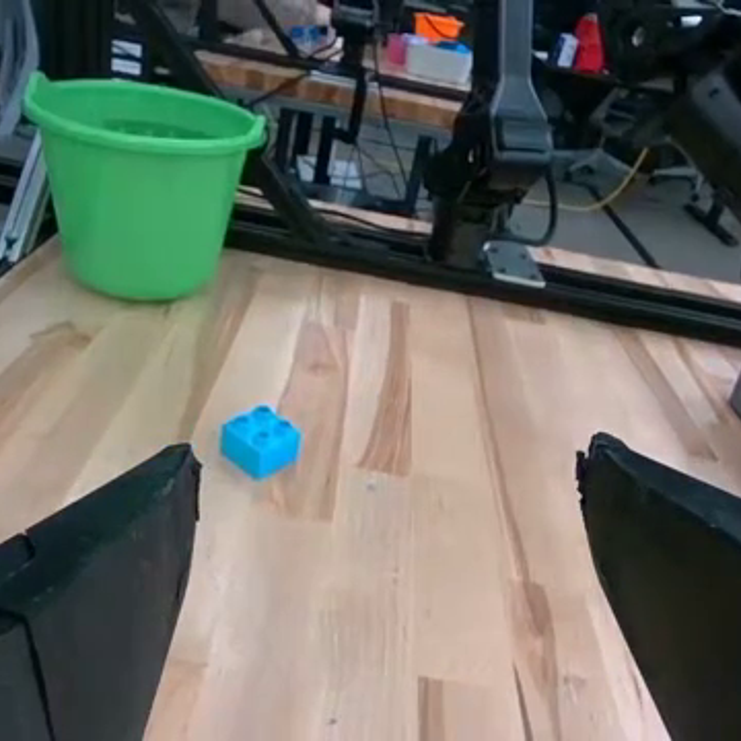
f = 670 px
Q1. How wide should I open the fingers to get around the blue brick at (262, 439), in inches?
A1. 1.5 inches

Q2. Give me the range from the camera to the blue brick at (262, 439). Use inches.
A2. 14.4 inches

